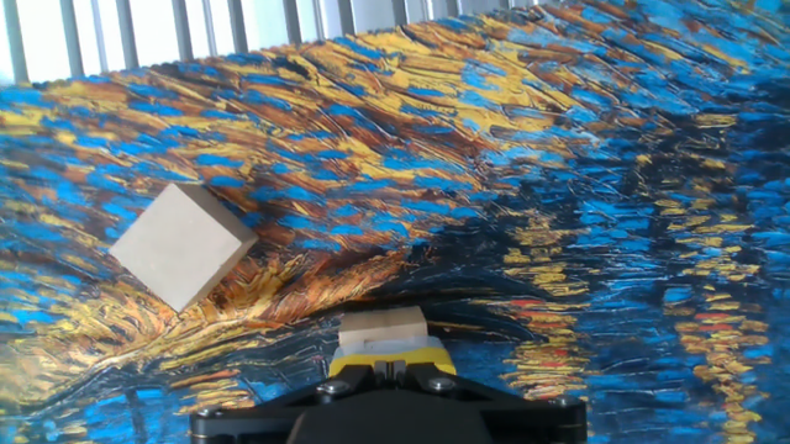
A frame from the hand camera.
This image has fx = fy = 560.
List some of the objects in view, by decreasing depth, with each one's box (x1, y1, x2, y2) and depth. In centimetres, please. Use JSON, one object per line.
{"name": "beige wooden cube", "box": [338, 306, 427, 347], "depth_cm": 37.5}
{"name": "beige wooden cube", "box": [110, 184, 257, 312], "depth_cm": 35.4}

